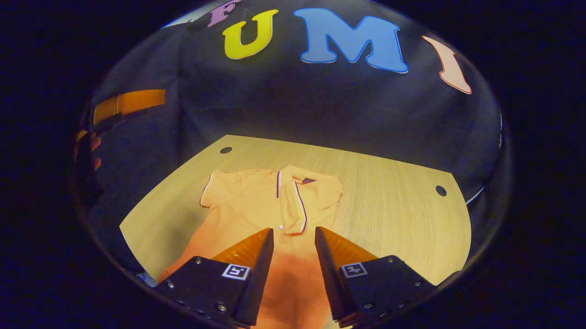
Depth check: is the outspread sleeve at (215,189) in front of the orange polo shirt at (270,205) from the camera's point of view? No
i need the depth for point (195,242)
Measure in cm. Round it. 22 cm
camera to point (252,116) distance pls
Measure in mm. 578 mm
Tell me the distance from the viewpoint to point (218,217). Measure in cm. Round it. 28 cm
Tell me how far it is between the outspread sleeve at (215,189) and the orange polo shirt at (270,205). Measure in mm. 174 mm
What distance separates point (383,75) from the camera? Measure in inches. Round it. 12 in
